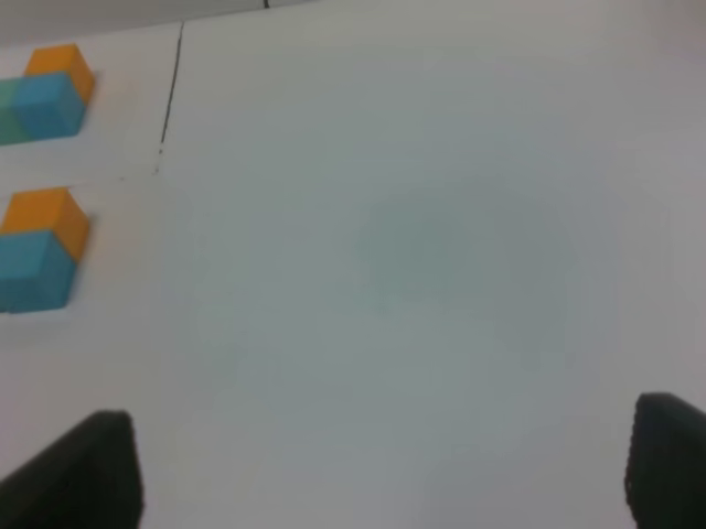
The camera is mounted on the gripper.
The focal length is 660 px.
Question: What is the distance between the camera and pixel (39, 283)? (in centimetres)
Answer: 40.6 centimetres

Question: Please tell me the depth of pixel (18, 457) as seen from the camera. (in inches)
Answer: 14.2 inches

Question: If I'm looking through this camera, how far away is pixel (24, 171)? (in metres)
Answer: 0.521 metres

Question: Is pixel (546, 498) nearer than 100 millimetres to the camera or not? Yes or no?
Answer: no

